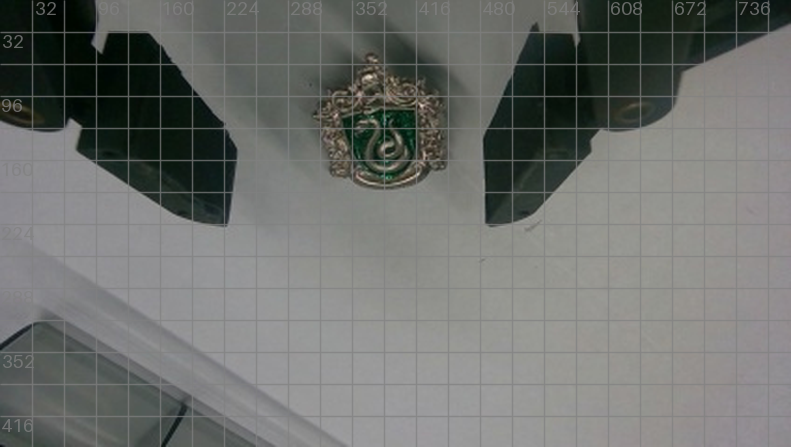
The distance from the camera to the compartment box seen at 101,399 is 0.162 m.
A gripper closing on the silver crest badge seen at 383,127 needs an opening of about 0.034 m.
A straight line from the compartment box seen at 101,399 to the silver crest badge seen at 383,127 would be 0.160 m long.
